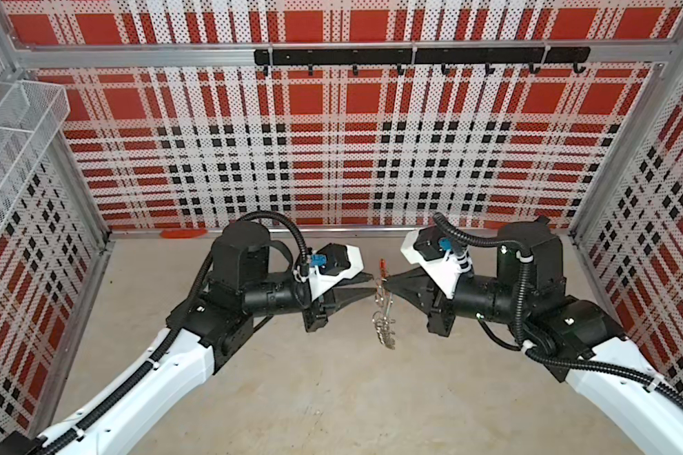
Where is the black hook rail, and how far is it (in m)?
(400, 58), 0.911 m
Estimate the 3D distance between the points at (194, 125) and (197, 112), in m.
0.032
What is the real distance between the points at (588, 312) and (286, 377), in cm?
59.3
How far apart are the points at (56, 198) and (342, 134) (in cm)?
64.2
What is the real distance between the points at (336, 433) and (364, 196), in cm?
59.8
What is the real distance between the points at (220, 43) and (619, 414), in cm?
85.7
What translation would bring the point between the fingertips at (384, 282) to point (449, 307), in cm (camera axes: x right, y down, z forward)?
7.2, 3.1, -6.9
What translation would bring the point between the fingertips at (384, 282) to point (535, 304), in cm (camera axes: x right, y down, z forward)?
14.9, 2.3, -14.4
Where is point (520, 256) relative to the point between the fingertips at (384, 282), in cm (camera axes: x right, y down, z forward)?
12.4, -3.0, -16.6
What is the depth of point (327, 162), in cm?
115.4
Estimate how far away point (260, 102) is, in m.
1.026
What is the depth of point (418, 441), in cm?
90.5
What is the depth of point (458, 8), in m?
0.880
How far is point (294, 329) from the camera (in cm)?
69.6
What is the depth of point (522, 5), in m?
0.878
